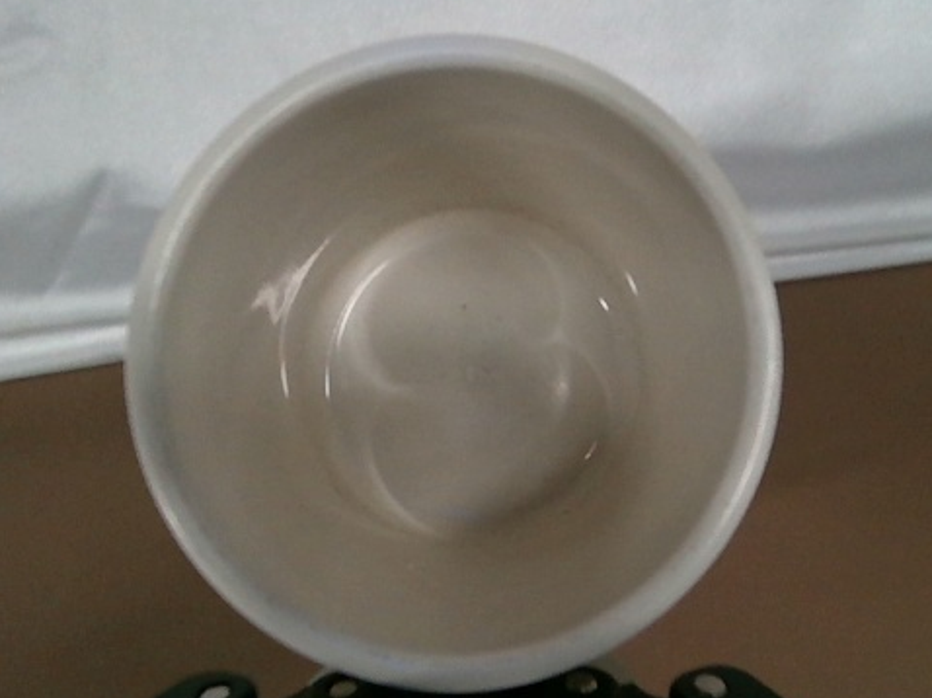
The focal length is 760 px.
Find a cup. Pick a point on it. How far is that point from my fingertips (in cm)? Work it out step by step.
Where the fingertips would meet: pixel (483, 621), depth ≈ 16.4 cm
Cup: pixel (453, 361), depth ≈ 16.8 cm
Ahead = object depth - fingertip depth = 16.8 - 16.4 = 0.4 cm
Right of the fingertips ≈ -0.7 cm
Down from the fingertips ≈ -5.6 cm
Distance = √(ahead² + right² + down²) = √(0.4² + (-0.7)² + (-5.6)²) = 5.7 cm
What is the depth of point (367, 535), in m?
0.158
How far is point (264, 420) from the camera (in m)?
0.145
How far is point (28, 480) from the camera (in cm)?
27.0
